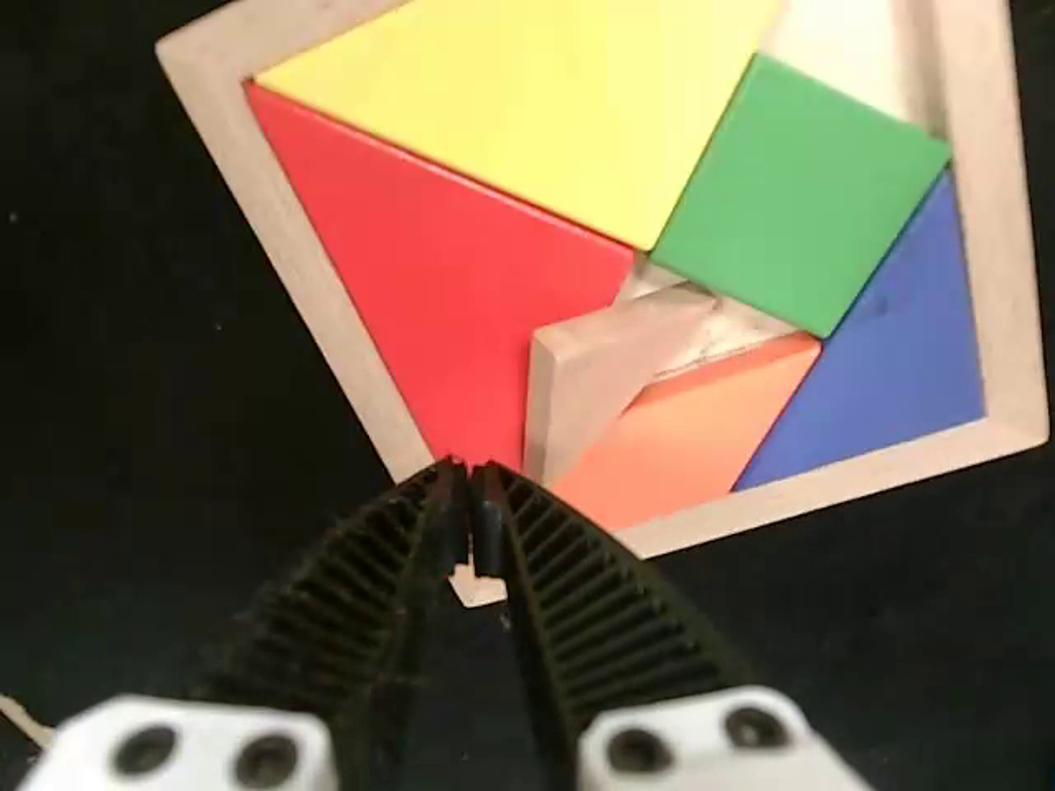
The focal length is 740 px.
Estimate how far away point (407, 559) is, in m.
0.103
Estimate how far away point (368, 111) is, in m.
0.118
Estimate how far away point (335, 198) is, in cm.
12.4
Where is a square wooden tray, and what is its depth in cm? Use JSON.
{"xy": [342, 350], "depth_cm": 13.7}
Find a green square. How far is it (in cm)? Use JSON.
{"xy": [798, 188], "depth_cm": 12.2}
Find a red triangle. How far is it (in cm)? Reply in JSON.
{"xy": [437, 289], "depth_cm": 13.0}
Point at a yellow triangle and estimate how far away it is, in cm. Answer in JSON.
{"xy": [544, 98], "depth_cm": 11.7}
